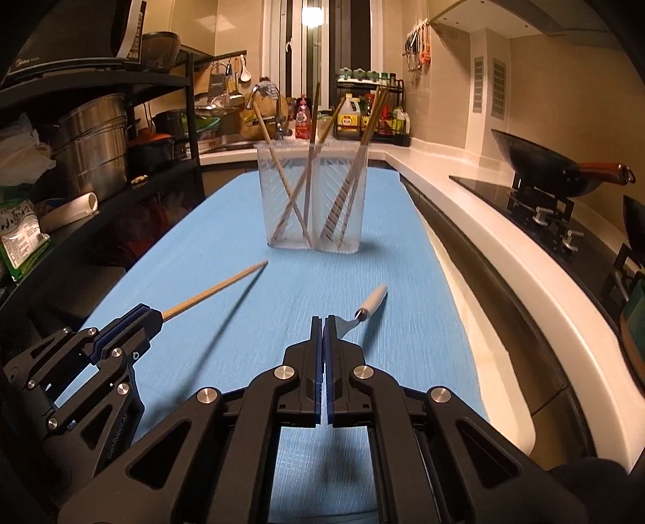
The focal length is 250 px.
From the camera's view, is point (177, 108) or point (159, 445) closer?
point (159, 445)

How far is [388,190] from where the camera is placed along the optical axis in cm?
60.1

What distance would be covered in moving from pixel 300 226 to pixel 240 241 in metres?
0.11

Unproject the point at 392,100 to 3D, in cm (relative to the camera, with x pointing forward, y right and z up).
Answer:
(119.4, 41.6, 97.3)

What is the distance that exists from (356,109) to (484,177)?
830mm

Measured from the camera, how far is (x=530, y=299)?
21.3cm

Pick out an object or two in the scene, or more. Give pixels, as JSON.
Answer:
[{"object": "clear two-compartment holder", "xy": [312, 198]}, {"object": "small slotted spatula", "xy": [365, 310]}]

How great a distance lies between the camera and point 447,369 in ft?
0.63

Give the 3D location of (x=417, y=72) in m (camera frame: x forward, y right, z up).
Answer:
(0.916, 0.489, 0.981)

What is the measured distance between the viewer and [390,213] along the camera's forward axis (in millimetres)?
480

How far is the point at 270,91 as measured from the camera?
1.06 metres

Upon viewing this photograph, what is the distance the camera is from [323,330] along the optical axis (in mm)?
119

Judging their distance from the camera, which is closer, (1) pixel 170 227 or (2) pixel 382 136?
(1) pixel 170 227

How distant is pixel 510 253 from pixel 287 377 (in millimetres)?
324

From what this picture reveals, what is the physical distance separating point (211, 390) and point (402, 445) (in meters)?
0.06

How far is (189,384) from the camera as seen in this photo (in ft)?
0.58

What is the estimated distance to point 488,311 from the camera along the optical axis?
258 mm

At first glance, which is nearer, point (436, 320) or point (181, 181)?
point (436, 320)
